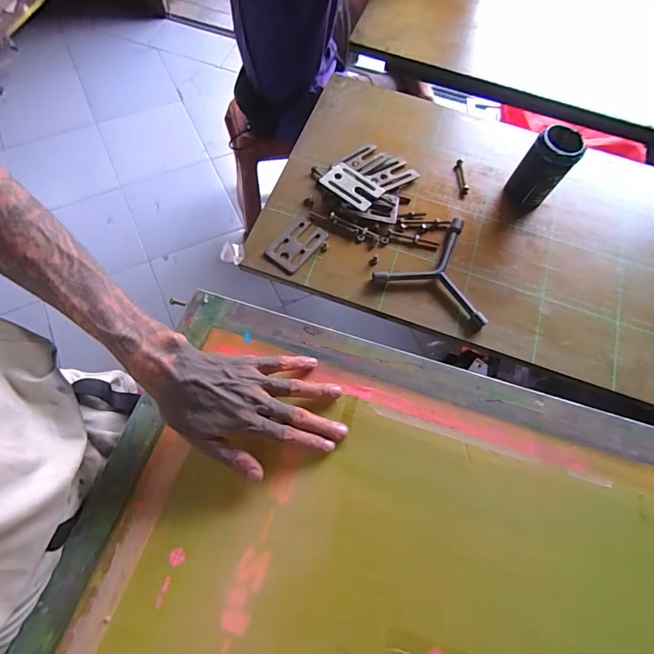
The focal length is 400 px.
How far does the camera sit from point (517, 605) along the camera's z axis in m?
0.352

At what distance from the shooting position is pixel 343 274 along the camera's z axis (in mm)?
529

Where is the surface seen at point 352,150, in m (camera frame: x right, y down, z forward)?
(0.039, -0.266, 0.599)

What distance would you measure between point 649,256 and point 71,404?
28.75 inches

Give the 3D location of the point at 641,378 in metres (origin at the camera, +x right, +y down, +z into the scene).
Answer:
(0.390, 0.064, 0.493)

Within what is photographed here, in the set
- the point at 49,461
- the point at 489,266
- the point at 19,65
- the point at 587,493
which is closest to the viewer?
the point at 49,461

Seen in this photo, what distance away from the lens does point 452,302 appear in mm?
525

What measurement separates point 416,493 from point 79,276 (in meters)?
0.374

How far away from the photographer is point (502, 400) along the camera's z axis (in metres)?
0.428

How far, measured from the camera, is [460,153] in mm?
619

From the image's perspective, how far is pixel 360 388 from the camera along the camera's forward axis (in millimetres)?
435

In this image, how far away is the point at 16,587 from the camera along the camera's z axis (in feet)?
0.976

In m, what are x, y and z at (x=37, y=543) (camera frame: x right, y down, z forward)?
(-0.222, 0.166, 0.305)

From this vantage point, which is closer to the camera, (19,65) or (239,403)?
(239,403)

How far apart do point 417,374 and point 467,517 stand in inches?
5.78

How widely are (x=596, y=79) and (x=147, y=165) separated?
63.29 inches

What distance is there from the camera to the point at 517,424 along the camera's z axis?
417mm

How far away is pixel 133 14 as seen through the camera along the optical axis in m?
1.868

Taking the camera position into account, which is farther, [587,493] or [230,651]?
[587,493]

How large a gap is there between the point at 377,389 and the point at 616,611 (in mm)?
284

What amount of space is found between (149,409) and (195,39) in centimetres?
210.5

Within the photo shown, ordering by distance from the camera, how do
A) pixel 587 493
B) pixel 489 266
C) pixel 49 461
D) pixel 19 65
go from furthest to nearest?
pixel 19 65
pixel 489 266
pixel 587 493
pixel 49 461

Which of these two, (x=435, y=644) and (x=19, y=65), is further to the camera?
(x=19, y=65)
